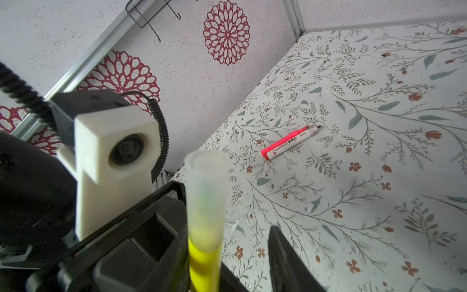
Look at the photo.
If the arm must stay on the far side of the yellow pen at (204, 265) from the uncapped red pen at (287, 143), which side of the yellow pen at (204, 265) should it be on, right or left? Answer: left
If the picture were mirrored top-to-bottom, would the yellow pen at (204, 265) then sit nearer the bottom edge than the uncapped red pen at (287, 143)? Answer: no
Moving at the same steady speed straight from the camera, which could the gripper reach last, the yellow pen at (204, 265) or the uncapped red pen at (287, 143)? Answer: the uncapped red pen
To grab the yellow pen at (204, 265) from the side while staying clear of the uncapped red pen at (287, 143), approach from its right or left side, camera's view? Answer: left
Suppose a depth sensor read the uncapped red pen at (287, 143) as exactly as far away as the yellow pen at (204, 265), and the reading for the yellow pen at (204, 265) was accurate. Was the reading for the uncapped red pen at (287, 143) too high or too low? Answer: too low
